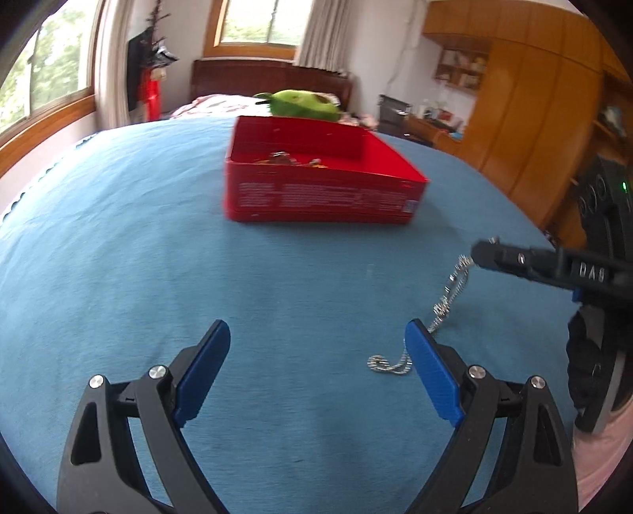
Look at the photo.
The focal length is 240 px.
The spot at pixel (x=419, y=347): more than 0.039 metres from the lens or not? Yes
How much distance separates the camera from the spot at pixel (x=323, y=348) (metres)? Round it. 0.18 metres
What is the true 3D distance from the spot at pixel (x=334, y=68) to the spot at pixel (x=323, y=348) (metres)? Round it. 2.90 metres
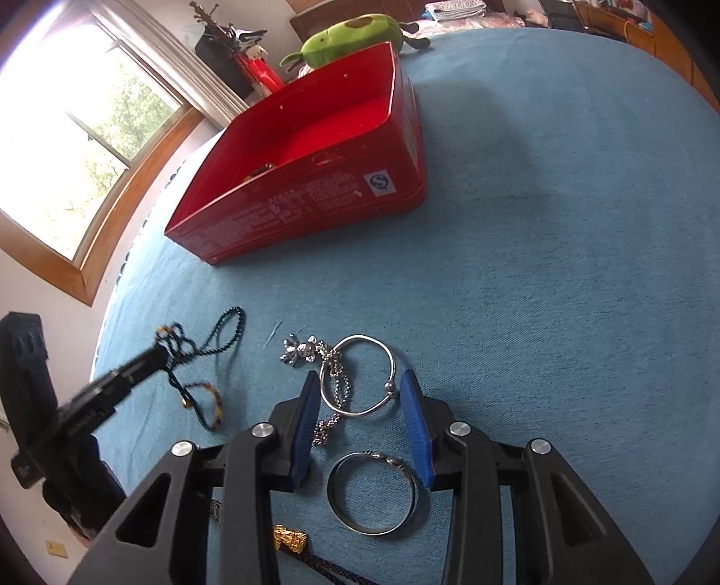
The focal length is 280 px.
The spot at pixel (x=459, y=231): more than 0.1 metres from the lens or not? Yes
How much distance separates the camera from the spot at pixel (x=411, y=98) (metres)? Round it. 0.20 metres
What is the true 3D distance from the spot at pixel (x=459, y=231) to the spot at pixel (x=379, y=499) (metres)? Round it. 0.16 metres
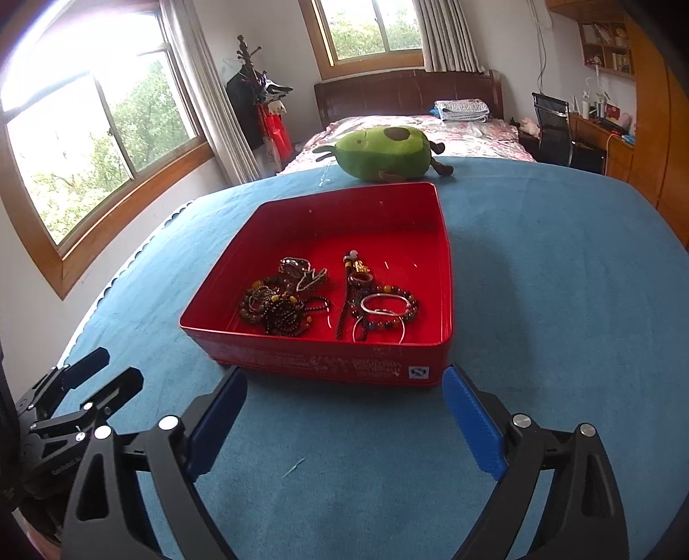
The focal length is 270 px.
The spot at pixel (x=328, y=197): more than 0.2 metres from the lens or not? Yes
How much distance separates the camera from the spot at pixel (x=331, y=421) (metres)? Round it. 0.20 metres
What is the true 3D distance from the spot at pixel (x=480, y=138) to the spot at pixel (x=226, y=506) (metres)? Round it. 2.21 metres
